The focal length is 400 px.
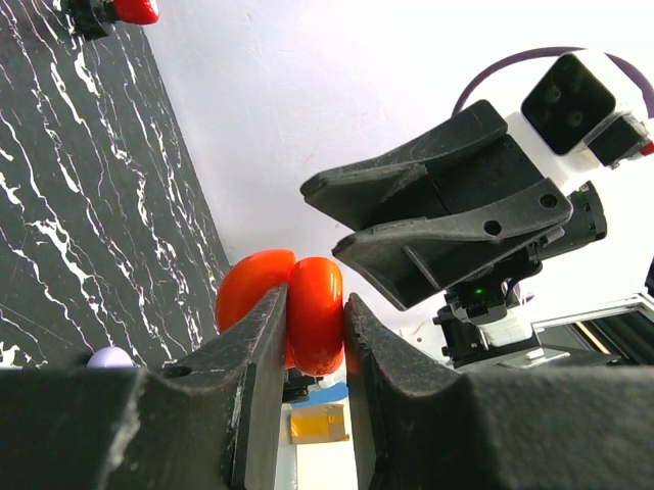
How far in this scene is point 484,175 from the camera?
0.737 ft

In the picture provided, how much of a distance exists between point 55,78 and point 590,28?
0.762 metres

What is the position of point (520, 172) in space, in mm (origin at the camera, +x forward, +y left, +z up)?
(218, -110, 41)

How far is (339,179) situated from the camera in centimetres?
17.7

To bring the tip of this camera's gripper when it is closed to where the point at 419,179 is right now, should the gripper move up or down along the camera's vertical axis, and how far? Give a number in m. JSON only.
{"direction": "up", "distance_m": 0.057}

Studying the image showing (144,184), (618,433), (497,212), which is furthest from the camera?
(144,184)

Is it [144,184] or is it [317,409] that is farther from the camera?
[317,409]

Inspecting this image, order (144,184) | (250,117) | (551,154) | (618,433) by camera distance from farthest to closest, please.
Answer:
(250,117)
(144,184)
(551,154)
(618,433)

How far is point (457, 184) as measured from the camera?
0.230m

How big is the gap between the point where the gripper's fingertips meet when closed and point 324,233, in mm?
673

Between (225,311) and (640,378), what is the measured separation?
135mm

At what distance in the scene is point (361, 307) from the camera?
0.402 ft

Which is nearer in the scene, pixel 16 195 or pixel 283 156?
pixel 16 195

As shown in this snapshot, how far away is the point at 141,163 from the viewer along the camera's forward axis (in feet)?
1.575

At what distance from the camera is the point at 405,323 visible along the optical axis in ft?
2.913

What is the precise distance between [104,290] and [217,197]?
1.348ft

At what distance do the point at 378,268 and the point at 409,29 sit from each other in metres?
0.577

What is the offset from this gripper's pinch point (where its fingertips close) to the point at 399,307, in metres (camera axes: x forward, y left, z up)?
(0.072, -0.046, -0.014)

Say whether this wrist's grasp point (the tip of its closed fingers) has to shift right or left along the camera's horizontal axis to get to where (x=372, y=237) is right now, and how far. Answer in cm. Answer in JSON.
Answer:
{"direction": "right", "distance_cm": 2.4}

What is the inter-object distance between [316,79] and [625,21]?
20.04 inches

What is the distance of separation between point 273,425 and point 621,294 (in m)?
1.126

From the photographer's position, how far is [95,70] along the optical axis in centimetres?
41.5

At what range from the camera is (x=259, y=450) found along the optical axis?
0.276 ft

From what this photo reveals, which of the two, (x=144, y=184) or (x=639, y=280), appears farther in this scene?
(x=639, y=280)

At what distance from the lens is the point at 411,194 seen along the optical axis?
23.2 cm

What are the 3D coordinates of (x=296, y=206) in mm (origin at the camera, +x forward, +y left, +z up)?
(782, 44, 80)

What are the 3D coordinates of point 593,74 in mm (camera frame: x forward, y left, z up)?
(196, -136, 86)
